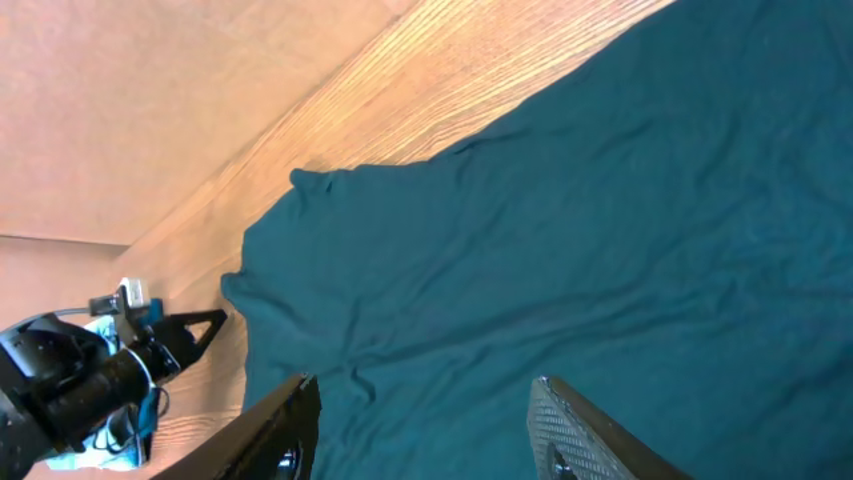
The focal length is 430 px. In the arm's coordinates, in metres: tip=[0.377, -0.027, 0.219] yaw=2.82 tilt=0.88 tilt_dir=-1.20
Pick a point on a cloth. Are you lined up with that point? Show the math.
Cloth: at (608, 251)
Where the gripper would land if lowered vertically: (646, 354)
Gap right in the picture ≈ -0.018 m
Gap up in the picture ≈ 0.068 m
Picture right, in the arm's axes = (cos(yaw), sin(yaw)) = (cos(2.82), sin(2.82)) = (-0.949, 0.316)
Picture up, in the arm's axes = (-sin(yaw), cos(yaw)) = (-0.316, -0.949)
Move = gap right × picture right + gap up × picture up = -0.018 × (-0.949, 0.316) + 0.068 × (-0.316, -0.949) = (-0.004, -0.070) m
New position = tip + move = (0.377, -0.027) + (-0.004, -0.070) = (0.373, -0.097) m
Distance to move = √((-0.004)² + (-0.070)²) = 0.070 m
Lined up (within 0.02 m)? 0.070 ≥ 0.02, so no
